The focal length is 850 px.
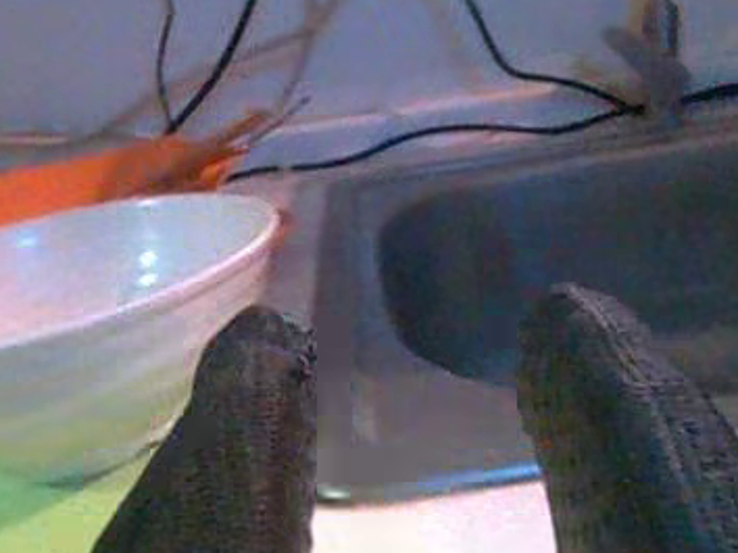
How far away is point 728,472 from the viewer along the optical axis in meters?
0.067

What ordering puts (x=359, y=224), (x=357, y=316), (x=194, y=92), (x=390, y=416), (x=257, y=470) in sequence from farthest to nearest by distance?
(x=194, y=92) → (x=359, y=224) → (x=357, y=316) → (x=390, y=416) → (x=257, y=470)

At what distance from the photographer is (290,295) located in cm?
45.4

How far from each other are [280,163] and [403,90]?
118 mm

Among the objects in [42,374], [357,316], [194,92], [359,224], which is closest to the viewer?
[42,374]

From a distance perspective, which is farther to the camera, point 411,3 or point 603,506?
point 411,3

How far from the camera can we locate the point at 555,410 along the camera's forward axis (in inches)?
3.48

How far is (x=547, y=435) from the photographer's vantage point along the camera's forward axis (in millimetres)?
92

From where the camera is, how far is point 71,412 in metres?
0.235

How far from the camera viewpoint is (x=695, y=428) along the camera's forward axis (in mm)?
71

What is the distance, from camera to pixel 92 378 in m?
0.230

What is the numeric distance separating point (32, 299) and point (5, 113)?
0.402 meters

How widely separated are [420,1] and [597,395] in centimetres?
62.3

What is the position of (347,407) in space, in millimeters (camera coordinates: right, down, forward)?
(-9, 50, 317)

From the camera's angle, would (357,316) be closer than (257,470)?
No

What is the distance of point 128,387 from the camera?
241 mm

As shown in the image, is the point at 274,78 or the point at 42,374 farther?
the point at 274,78

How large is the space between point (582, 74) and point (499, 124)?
7.8 cm

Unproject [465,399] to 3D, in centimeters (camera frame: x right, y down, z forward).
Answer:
(3.6, 4.7, 31.4)

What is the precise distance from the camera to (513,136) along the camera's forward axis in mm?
689

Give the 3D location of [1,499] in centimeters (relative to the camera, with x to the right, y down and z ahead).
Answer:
(-12.3, 7.4, 27.4)

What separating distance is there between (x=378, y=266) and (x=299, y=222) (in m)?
0.104

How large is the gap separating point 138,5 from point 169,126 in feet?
0.311
